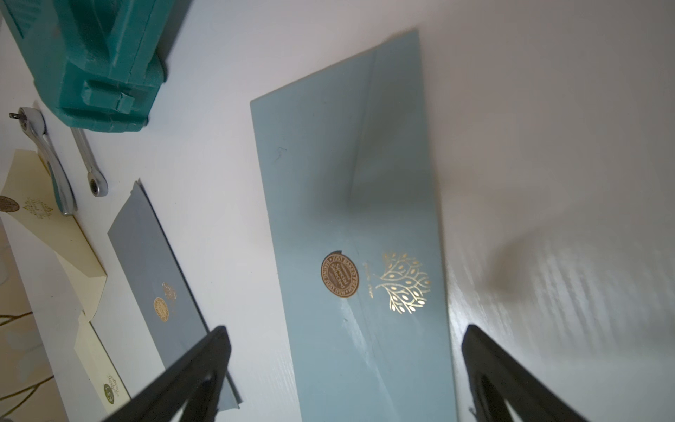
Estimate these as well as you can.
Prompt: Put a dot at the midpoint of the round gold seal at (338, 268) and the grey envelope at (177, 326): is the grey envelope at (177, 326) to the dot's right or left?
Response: left

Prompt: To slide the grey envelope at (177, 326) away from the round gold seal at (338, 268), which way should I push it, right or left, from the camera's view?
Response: left

